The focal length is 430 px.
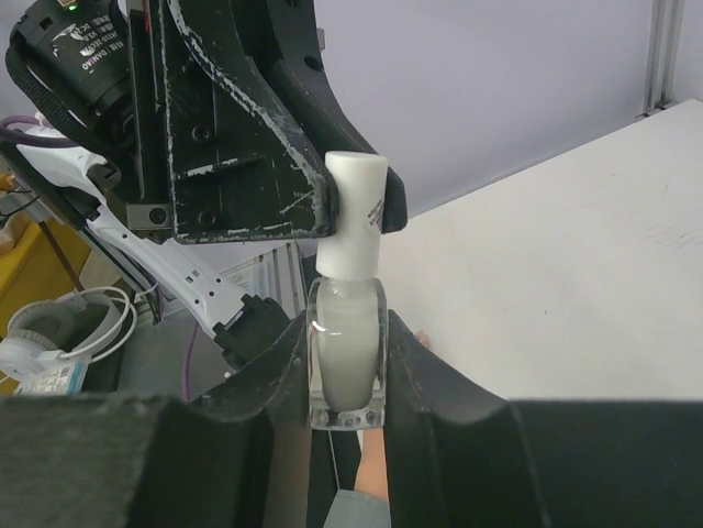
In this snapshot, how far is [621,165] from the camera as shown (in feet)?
2.221

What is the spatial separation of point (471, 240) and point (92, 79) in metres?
0.568

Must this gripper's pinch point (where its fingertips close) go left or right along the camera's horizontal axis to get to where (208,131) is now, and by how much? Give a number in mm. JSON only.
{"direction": "left", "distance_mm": 50}

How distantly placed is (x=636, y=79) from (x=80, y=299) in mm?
1149

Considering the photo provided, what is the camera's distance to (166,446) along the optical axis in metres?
0.039

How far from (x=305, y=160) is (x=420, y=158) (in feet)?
2.358

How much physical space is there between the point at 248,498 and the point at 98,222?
19.52 inches

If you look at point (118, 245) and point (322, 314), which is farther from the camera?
point (118, 245)

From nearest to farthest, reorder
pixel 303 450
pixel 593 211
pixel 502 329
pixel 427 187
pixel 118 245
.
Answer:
pixel 303 450
pixel 118 245
pixel 502 329
pixel 593 211
pixel 427 187

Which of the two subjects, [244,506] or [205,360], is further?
[205,360]

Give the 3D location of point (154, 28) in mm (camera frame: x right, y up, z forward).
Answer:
(-71, 86, 152)

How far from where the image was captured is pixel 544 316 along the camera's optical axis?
0.534 m

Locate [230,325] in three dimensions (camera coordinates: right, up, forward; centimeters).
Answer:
(-14.1, -6.4, 49.3)

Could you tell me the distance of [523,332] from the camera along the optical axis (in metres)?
0.530

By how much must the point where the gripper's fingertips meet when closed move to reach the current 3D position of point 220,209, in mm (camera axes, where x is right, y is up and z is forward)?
(-47, 39, 7)

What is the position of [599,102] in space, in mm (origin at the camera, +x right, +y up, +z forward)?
(459, 310, 791)

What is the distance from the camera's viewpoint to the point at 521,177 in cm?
74.4

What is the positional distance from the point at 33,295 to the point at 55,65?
2.827 metres

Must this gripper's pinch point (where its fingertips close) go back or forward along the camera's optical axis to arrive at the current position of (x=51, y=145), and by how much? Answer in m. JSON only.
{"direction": "forward", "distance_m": 0.222}

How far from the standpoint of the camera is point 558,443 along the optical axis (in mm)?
31

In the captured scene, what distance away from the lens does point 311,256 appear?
2.652ft

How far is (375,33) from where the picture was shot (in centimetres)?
64.1

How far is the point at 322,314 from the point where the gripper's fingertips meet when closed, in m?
0.037

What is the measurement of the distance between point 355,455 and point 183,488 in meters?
0.492

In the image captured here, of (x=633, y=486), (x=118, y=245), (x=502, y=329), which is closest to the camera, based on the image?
(x=633, y=486)

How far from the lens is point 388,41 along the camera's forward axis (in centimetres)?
65.2

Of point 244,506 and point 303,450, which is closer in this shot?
point 244,506
